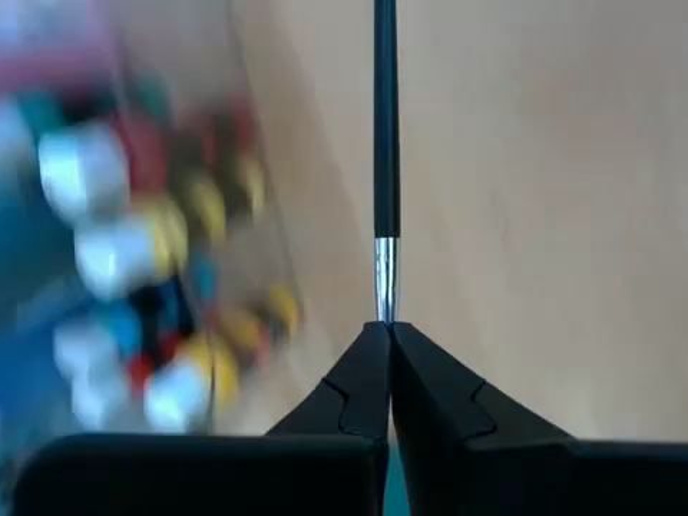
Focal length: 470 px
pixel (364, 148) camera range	22.8 centimetres
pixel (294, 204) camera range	26.2 centimetres
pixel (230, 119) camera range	24.5 centimetres
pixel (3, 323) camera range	20.5 centimetres
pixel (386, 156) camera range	11.0 centimetres
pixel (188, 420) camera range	22.6 centimetres
